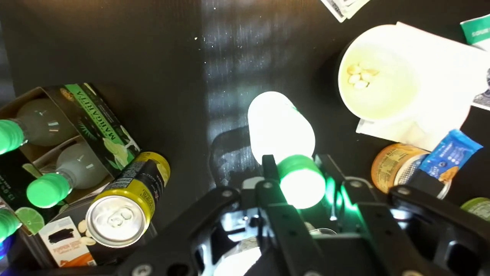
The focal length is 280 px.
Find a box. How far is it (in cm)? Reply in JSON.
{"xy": [77, 99], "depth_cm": 30.9}
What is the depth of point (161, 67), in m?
0.375
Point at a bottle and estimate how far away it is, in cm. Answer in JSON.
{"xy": [80, 173], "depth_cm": 27.8}
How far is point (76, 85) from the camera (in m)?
0.328
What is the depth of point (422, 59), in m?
0.403
